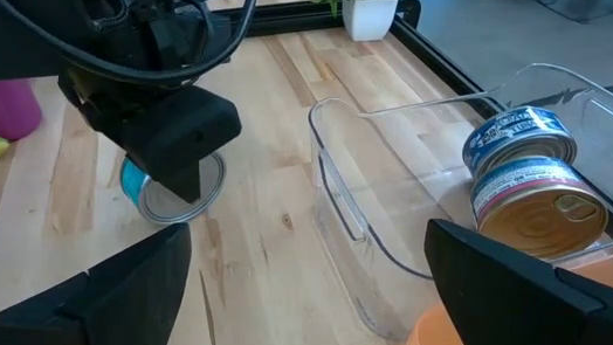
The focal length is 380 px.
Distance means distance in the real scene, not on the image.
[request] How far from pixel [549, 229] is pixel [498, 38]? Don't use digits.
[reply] Two hundred seventy-two centimetres.
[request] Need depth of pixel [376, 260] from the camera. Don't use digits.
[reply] Thirty-two centimetres.
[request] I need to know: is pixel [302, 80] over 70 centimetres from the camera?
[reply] No.
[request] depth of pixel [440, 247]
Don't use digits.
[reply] Ten centimetres.
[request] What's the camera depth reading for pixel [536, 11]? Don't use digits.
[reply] Two hundred ninety-six centimetres.
